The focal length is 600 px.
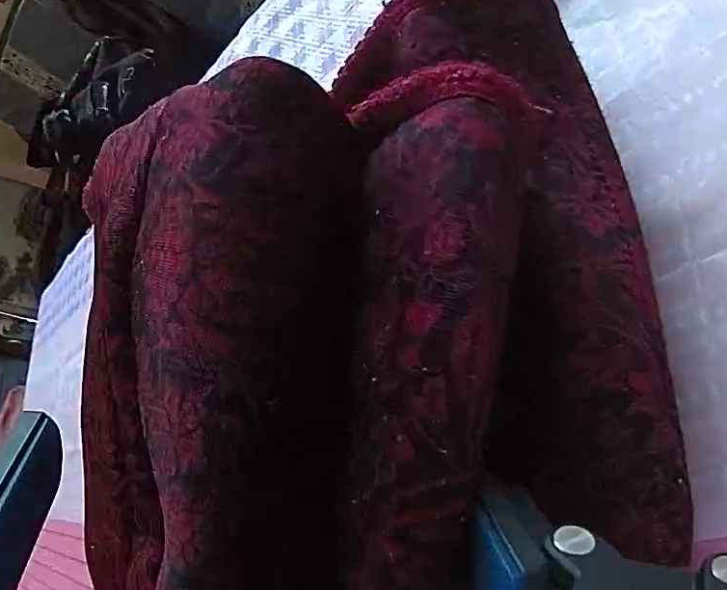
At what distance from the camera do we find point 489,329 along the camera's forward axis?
9.5 centimetres

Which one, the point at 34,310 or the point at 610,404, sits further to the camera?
the point at 34,310

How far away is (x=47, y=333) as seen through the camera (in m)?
0.721

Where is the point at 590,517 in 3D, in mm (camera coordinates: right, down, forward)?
(50, 46, 113)

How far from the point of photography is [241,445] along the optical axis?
96 millimetres

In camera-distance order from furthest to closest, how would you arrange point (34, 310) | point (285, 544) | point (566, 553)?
point (34, 310), point (285, 544), point (566, 553)

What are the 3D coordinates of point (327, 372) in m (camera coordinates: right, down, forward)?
(-0.006, 0.014, 0.106)

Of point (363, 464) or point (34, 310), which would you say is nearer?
point (363, 464)

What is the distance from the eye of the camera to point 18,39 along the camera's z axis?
130.4cm

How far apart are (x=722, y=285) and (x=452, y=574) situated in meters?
0.106

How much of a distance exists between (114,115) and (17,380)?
0.975 metres

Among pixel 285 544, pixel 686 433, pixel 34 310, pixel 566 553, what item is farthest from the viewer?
pixel 34 310

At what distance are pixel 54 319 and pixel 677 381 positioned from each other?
0.745 meters

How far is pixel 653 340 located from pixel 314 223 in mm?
76

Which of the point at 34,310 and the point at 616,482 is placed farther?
the point at 34,310

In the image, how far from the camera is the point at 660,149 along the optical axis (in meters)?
0.161

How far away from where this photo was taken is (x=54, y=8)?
1227 mm

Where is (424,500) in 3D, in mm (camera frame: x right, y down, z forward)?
(11, 33, 91)

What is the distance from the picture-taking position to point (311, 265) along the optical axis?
0.103 metres

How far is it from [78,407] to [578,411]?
53.2 cm

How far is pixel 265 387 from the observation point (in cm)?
9.8

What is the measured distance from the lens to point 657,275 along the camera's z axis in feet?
0.510

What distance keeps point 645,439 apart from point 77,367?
1.896 feet
